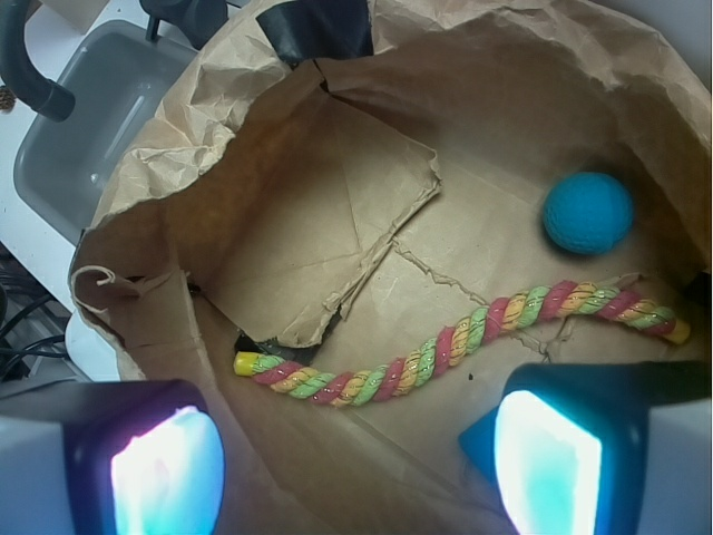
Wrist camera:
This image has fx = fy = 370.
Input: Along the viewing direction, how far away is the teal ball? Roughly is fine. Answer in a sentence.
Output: Along the camera's viewing axis, the teal ball is 16 cm out.
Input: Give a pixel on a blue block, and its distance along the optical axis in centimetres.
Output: 476,443, 18 cm
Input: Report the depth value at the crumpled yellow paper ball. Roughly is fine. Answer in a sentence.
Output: There isn't a crumpled yellow paper ball in this view.
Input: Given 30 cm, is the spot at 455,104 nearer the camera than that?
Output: Yes
